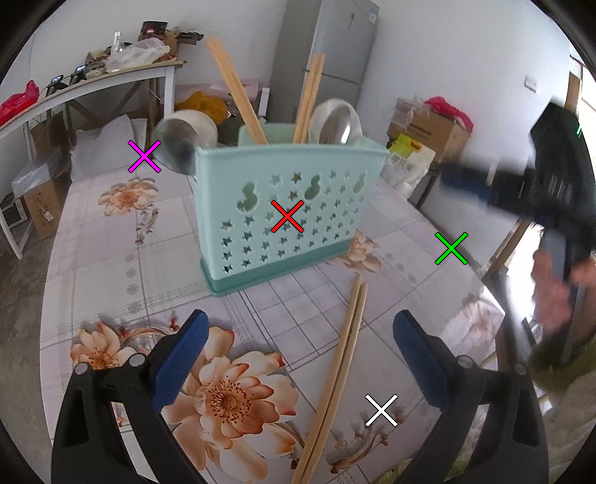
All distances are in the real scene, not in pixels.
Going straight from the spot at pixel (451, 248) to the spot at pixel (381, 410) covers 35 centimeters.
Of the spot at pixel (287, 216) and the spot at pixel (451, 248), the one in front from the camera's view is the spot at pixel (287, 216).
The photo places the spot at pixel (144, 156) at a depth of 113 centimeters.
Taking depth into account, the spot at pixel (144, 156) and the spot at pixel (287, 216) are 146 centimeters apart.
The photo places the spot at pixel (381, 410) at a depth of 15 centimeters.
